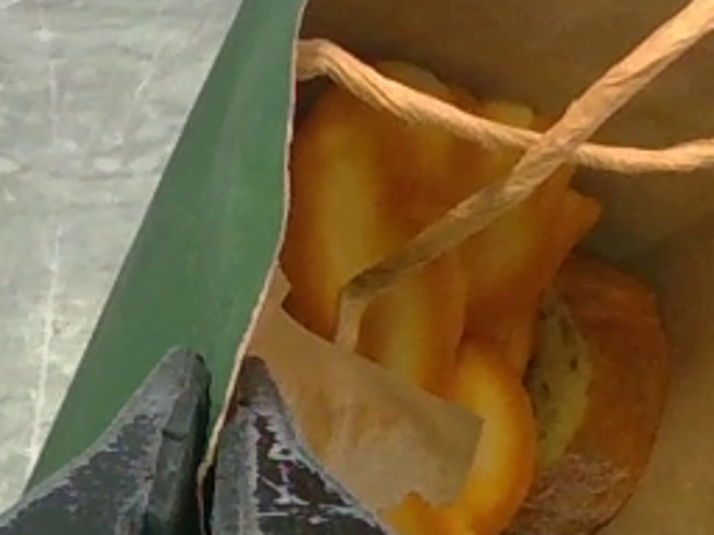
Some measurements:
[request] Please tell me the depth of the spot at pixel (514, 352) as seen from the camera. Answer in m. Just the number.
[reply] 0.251
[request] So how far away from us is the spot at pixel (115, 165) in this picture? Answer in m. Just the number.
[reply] 0.426
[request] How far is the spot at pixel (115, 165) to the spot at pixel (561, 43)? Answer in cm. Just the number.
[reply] 24.2
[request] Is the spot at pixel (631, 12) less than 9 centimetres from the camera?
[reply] no
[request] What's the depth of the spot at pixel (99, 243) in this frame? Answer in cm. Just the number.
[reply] 41.5
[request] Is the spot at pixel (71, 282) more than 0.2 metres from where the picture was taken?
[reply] yes
